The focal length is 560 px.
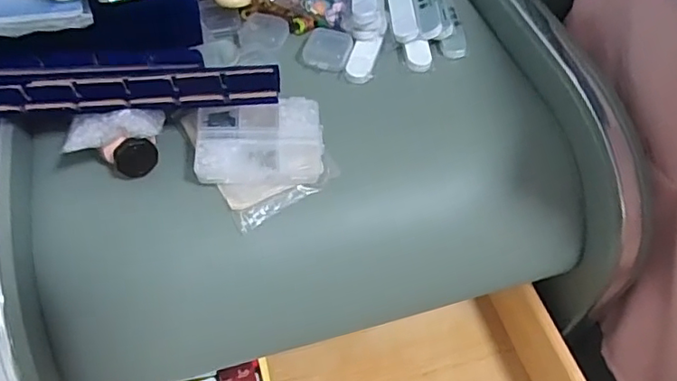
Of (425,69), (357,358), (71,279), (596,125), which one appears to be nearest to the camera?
(71,279)

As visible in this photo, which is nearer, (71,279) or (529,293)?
(71,279)

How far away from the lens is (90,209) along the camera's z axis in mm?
375

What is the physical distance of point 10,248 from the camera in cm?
31.8

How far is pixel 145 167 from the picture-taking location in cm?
35.6

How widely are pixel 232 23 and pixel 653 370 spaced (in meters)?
0.433

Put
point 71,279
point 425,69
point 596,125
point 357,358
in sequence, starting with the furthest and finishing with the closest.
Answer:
1. point 357,358
2. point 425,69
3. point 596,125
4. point 71,279

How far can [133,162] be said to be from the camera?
352mm

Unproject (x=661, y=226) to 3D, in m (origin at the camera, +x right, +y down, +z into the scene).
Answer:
(0.246, 0.027, 0.427)

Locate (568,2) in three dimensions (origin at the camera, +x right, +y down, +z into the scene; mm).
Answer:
(195, -160, 476)

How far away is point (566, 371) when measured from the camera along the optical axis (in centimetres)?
43.1

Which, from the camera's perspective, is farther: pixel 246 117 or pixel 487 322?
pixel 487 322

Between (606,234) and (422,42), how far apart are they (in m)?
0.202

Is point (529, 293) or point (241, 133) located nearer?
point (241, 133)

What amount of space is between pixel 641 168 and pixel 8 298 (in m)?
0.413

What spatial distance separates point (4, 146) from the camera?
13.88 inches

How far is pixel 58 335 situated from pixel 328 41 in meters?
0.283

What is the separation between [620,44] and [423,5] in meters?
0.156

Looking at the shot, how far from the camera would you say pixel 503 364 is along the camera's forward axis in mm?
496

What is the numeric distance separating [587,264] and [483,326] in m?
0.126

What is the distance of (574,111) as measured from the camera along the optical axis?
406 mm

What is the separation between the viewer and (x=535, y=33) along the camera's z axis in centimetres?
44.0

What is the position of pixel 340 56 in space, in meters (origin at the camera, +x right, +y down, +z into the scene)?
(0.001, -0.102, 0.427)
